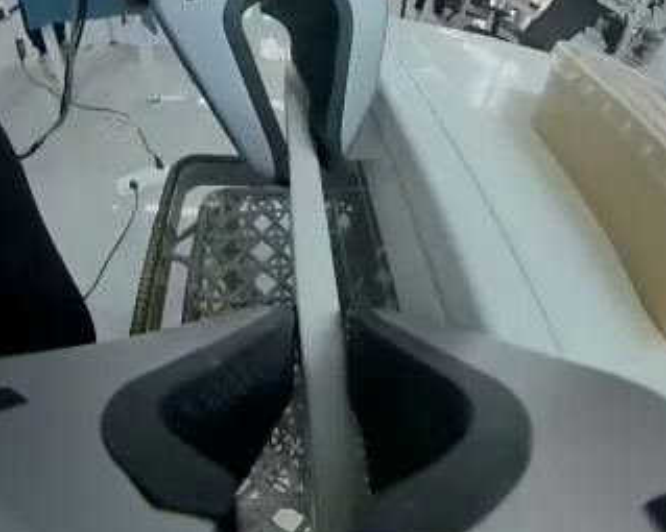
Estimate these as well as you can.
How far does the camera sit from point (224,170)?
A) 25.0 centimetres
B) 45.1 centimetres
B) 45.1 centimetres
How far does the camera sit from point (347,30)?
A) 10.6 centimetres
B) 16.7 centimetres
A) 10.6 centimetres
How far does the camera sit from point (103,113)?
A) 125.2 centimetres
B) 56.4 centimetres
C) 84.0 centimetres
A) 125.2 centimetres
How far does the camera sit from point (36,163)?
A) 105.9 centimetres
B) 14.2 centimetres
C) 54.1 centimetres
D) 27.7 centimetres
A) 105.9 centimetres
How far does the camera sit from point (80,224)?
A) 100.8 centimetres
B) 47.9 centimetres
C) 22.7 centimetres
A) 100.8 centimetres
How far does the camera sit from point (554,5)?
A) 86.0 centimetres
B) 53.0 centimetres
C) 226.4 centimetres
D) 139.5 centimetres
D) 139.5 centimetres
